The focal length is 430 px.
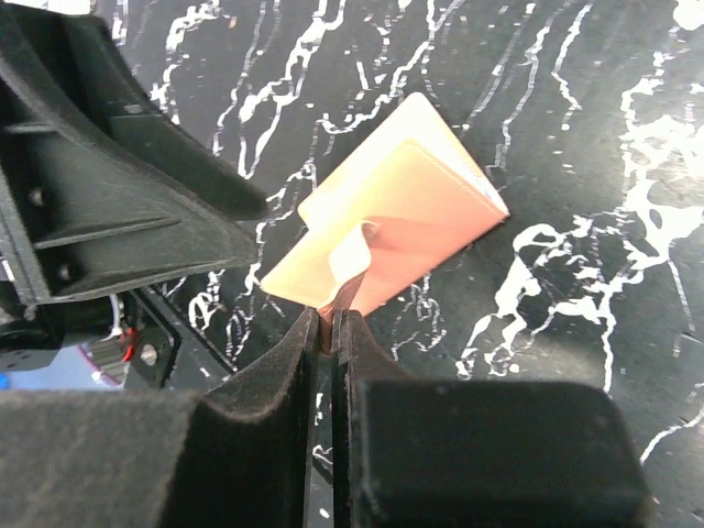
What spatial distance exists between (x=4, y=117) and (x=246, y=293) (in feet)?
0.67

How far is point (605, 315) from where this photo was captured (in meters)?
0.20

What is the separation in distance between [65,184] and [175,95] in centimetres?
22.9

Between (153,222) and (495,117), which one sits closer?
(153,222)

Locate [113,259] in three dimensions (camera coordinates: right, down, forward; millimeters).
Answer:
(-96, -4, 173)

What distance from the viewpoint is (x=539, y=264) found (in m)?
0.21

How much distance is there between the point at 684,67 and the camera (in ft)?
0.56

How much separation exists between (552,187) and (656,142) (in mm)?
43

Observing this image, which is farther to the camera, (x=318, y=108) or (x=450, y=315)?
(x=318, y=108)

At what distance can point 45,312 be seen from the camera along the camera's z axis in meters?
0.36

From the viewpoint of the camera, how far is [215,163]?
21.8 centimetres

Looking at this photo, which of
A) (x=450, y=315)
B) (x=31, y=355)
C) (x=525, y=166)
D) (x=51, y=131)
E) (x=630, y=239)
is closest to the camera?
(x=51, y=131)

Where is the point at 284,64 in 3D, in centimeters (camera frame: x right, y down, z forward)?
(-4.5, -13.5, 28.6)

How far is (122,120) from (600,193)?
8.79 inches

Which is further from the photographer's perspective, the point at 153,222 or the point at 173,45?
the point at 173,45

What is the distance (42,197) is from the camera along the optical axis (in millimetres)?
154

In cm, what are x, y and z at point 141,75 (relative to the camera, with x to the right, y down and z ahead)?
(-18.6, -16.9, 37.6)

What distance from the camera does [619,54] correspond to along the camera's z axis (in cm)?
18.3

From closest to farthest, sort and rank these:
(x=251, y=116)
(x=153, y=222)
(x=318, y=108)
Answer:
1. (x=153, y=222)
2. (x=318, y=108)
3. (x=251, y=116)

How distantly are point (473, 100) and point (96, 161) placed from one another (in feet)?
0.57

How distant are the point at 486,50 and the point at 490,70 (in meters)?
0.01

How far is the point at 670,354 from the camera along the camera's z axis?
184mm

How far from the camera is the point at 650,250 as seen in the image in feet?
0.60
